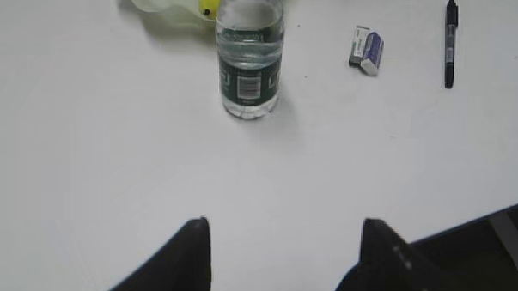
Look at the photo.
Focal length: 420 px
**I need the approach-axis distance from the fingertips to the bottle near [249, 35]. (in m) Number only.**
0.237

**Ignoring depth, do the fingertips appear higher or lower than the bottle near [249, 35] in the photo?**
lower

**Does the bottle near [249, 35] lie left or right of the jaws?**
left

